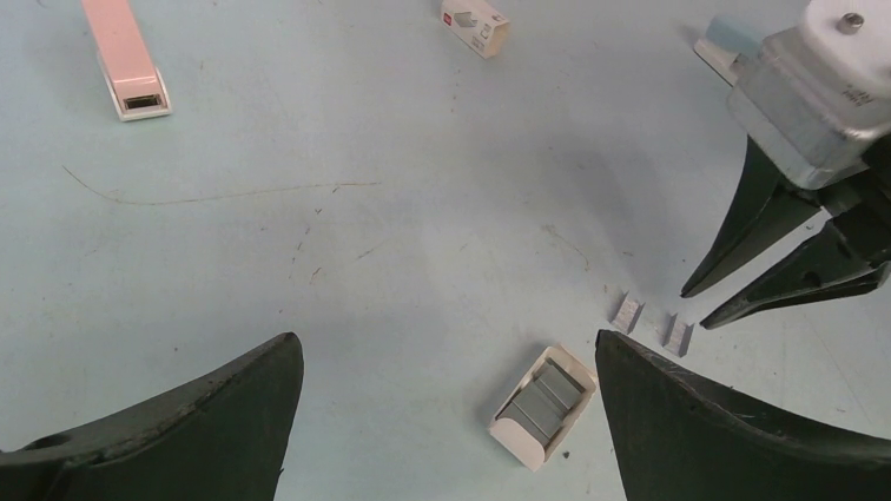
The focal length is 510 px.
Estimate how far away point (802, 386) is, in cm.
32.0
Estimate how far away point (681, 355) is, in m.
0.305
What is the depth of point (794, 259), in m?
0.215
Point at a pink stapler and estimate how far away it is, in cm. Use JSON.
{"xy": [133, 77], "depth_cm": 26.8}
